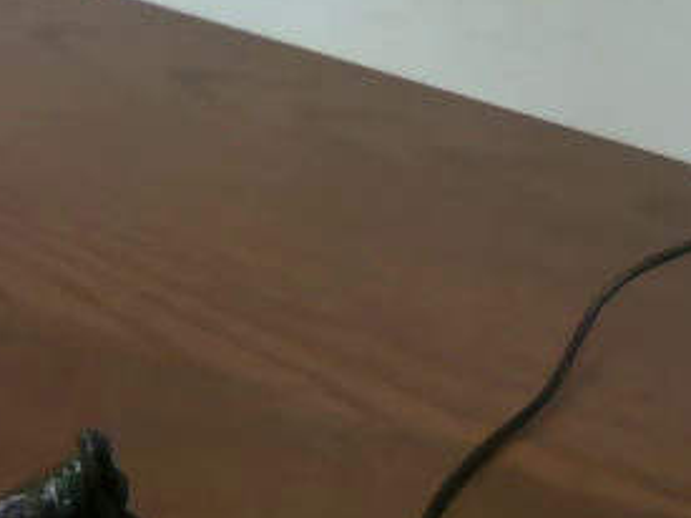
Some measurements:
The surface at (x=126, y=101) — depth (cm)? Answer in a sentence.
The picture puts the surface at (x=126, y=101) at a depth of 55.0 centimetres.
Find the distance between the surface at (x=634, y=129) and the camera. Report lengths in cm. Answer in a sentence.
In this image, the depth of the surface at (x=634, y=129) is roughly 58.2 centimetres.
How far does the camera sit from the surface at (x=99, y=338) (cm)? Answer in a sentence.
The estimated depth of the surface at (x=99, y=338) from the camera is 36.8 centimetres.
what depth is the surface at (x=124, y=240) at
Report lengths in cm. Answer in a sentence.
The estimated depth of the surface at (x=124, y=240) from the camera is 42.8 centimetres.
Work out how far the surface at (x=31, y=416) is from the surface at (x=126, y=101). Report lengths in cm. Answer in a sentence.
The surface at (x=31, y=416) and the surface at (x=126, y=101) sit about 27.1 centimetres from each other.
